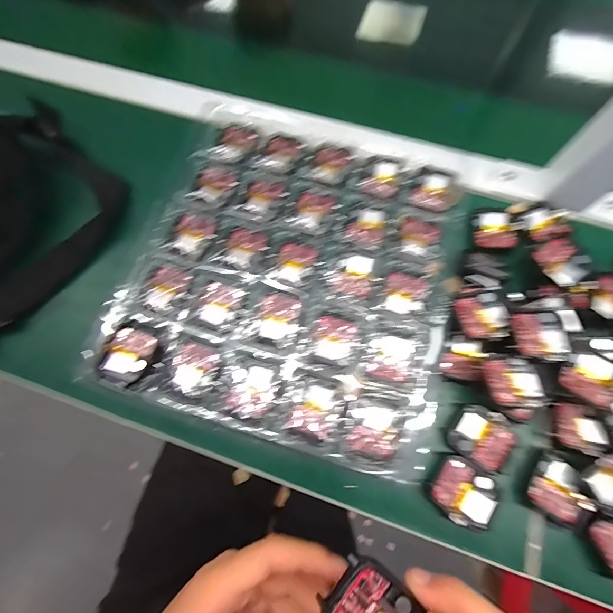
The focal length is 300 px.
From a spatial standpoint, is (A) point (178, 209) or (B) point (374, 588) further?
(A) point (178, 209)

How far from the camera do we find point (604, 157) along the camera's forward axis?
23.3 cm

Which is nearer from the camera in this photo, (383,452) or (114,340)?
(383,452)

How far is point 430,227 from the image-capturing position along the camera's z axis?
271 mm

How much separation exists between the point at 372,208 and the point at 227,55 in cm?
113.0

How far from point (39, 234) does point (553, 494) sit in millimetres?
465

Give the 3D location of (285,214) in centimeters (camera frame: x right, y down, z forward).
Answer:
(-1.9, -8.4, 27.4)

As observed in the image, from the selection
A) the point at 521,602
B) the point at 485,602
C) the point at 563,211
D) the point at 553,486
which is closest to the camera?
the point at 485,602

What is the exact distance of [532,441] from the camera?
228 mm

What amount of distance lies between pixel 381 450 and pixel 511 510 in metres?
0.103

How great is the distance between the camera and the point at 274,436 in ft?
0.710

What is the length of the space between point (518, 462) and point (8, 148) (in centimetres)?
49.6

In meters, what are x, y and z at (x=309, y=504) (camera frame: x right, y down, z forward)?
(0.003, 0.234, 0.357)

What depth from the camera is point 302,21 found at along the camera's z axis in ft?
3.302

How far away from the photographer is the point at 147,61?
1047 millimetres

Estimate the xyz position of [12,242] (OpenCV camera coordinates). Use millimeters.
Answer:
(-265, -58, 274)

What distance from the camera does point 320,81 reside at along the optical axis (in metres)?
1.206

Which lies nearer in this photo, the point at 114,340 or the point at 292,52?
the point at 114,340

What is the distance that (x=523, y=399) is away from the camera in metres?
0.208

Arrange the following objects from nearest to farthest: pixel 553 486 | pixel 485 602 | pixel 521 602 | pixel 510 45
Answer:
pixel 485 602, pixel 553 486, pixel 510 45, pixel 521 602

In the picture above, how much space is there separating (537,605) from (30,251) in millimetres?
1272

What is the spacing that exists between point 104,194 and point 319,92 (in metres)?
1.261

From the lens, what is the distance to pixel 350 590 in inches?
5.49
